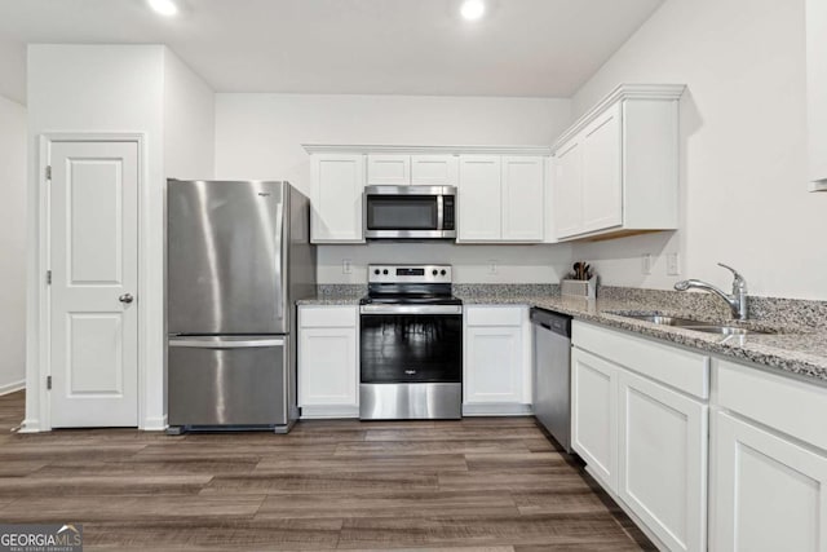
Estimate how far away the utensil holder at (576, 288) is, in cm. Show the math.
Endpoints: (560, 288), (597, 287)
True size ~ 30.2 cm
Apparent size = sqrt((597 - 560)**2 + (288 - 287)**2) = 37 px
Focal length ~ 410 px
Depth = focal length * true size / apparent size = 410 * 30.2 / 37 = 334.6 cm
